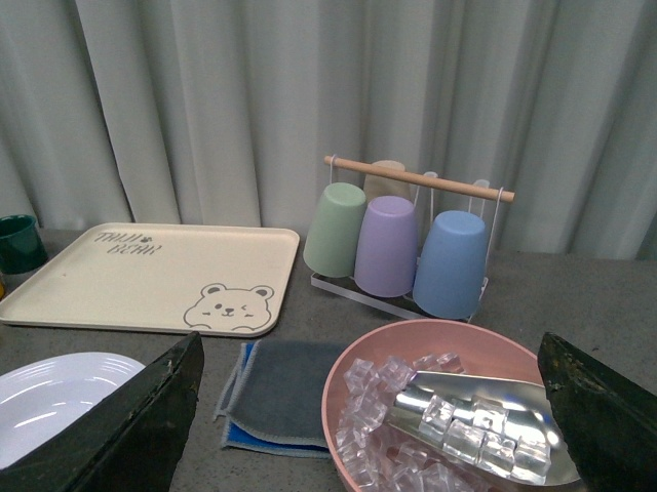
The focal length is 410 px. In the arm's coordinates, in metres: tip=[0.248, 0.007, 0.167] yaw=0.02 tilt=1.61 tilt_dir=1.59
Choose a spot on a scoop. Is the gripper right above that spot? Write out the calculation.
Scoop: pixel (452, 411)
Going straight down, the gripper lands: below the picture
Gap right in the picture ≈ 0.082 m
Gap up in the picture ≈ 0.143 m
Picture right, in the arm's axes = (cos(yaw), sin(yaw)) = (cos(0.02), sin(0.02)) = (1.000, 0.020)
Picture up, in the arm's axes = (-sin(yaw), cos(yaw)) = (-0.020, 1.000)
Move = gap right × picture right + gap up × picture up = 0.082 × (1.000, 0.020) + 0.143 × (-0.020, 1.000) = (0.079, 0.145) m
Goal = tip + move = (0.248, 0.007) + (0.079, 0.145) = (0.327, 0.152) m
Distance to move = √(0.079² + 0.145²) = 0.165 m
Lined up (within 0.02 m)? 0.165 ≥ 0.02, so no
